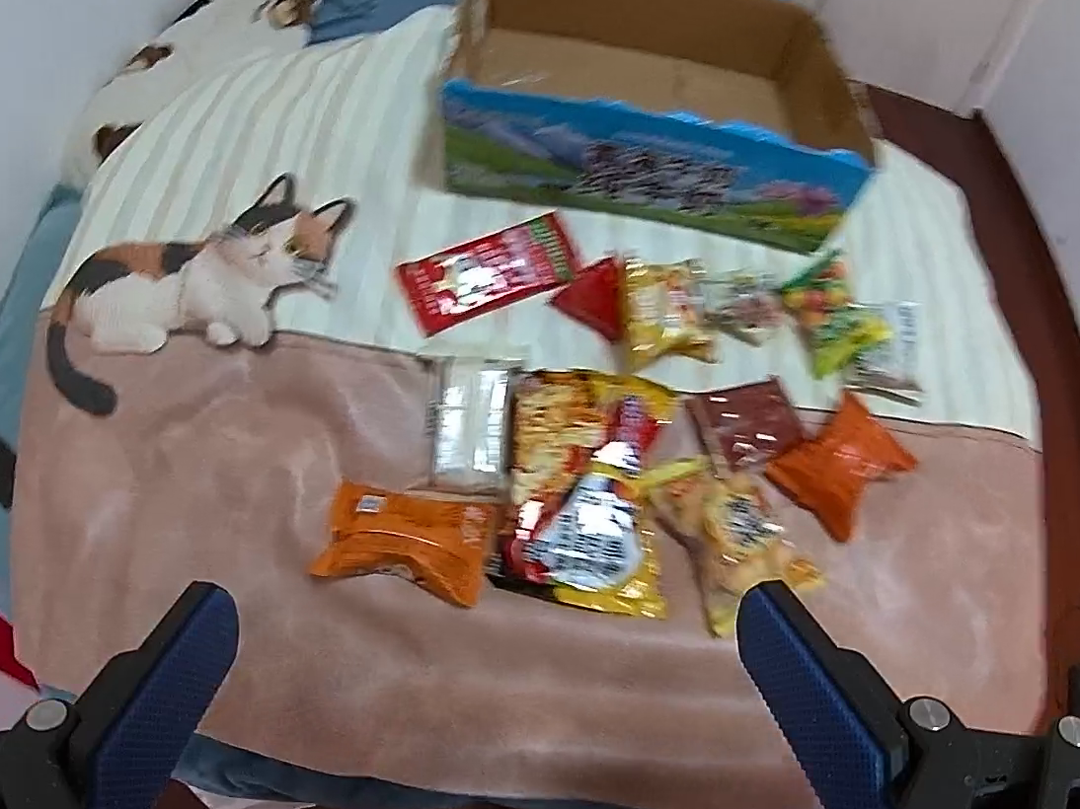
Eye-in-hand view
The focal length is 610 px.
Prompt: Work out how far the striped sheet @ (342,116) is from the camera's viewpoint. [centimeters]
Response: about 44.6 centimeters

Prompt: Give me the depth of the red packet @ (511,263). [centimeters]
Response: about 39.9 centimeters

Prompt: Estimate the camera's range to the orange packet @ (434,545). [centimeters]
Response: about 34.5 centimeters

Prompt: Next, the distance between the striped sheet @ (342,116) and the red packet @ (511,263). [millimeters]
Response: about 202 millimeters

